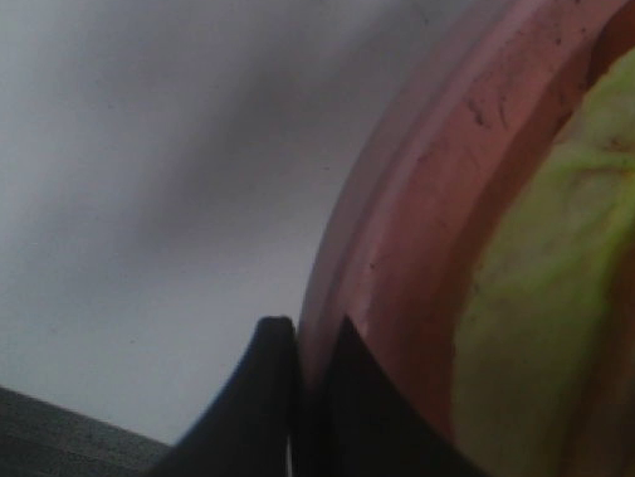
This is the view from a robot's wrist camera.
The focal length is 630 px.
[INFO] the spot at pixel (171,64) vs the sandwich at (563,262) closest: The sandwich at (563,262).
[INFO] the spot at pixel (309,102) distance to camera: 21.2 centimeters.
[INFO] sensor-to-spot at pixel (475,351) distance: 12.9 centimeters.
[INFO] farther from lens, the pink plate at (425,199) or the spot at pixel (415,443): The pink plate at (425,199).
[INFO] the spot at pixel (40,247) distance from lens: 19.4 centimeters.
